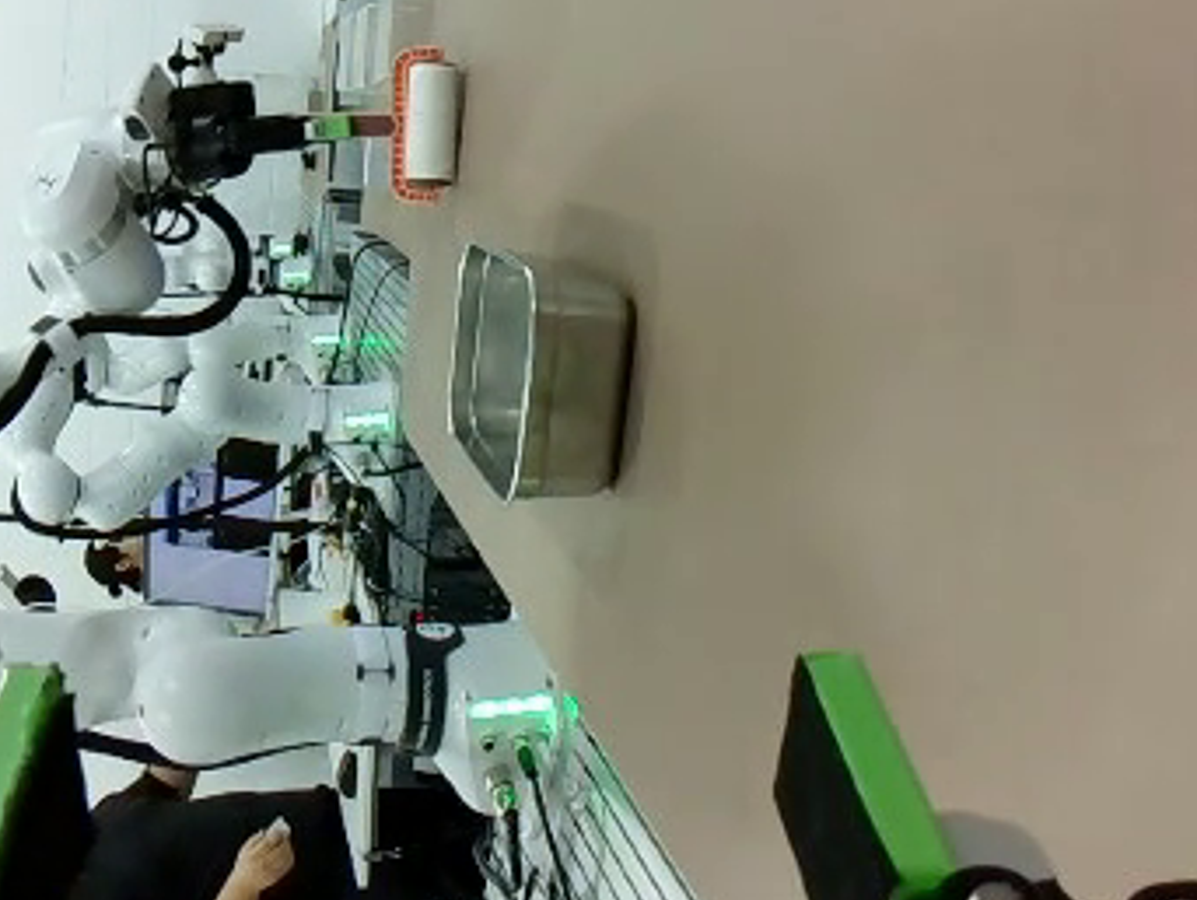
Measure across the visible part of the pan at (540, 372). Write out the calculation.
Actual size ≈ 11.9 cm
Edges: (528, 497), (552, 260)
Size in the image = sqrt((552 - 528)^2 + (497 - 260)^2) = 238 px
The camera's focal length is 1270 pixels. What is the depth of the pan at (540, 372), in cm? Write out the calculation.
Distance = focal length * actual size / size in the image = 1270 * 11.9 / 238 = 63.5 cm
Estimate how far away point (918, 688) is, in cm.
36.8
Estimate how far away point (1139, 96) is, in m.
0.28
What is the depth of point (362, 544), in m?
2.42
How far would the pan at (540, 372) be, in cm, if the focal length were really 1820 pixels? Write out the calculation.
Distance = focal length * actual size / size in the image = 1820 * 11.9 / 238 = 91.0 cm
